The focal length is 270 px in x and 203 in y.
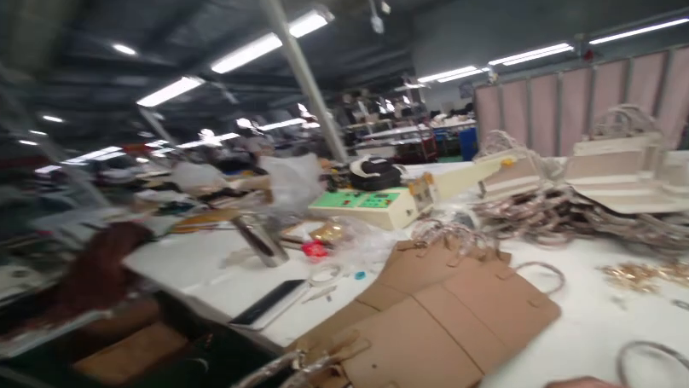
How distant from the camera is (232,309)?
0.78m

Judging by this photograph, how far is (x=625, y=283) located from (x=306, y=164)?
3.521 feet

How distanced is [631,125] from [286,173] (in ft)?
3.64

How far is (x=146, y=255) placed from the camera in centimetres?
156.4

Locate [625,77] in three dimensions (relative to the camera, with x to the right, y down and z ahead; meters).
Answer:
(2.609, -1.514, 2.067)

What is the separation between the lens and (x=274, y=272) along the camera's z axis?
93.6cm

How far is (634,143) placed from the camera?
550 mm

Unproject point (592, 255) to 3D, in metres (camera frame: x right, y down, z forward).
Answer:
(0.578, 0.187, 0.481)

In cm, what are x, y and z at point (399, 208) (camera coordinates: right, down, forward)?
(18.7, 6.3, 90.1)

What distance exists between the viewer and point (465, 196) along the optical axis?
964 millimetres

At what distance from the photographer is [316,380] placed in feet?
1.13

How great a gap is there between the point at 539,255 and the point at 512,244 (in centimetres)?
7.8

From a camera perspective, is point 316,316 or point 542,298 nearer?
point 542,298

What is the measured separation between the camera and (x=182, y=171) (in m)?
2.68

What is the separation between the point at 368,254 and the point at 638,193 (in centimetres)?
78.5

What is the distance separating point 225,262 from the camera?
1153mm

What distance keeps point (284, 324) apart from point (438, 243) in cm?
42.1

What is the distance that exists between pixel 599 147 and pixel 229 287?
1199 mm

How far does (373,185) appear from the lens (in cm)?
102.0
